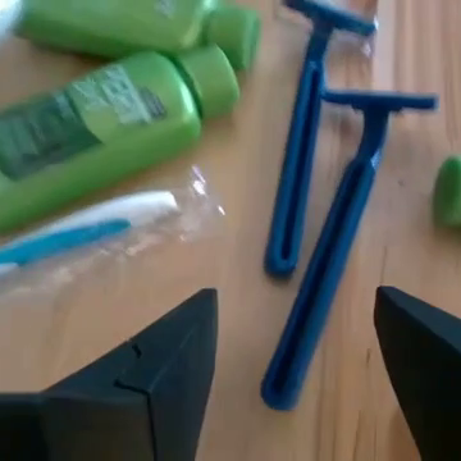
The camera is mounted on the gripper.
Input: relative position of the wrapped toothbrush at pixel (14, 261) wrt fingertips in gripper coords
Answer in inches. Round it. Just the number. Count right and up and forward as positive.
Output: [-3, 0, 1]
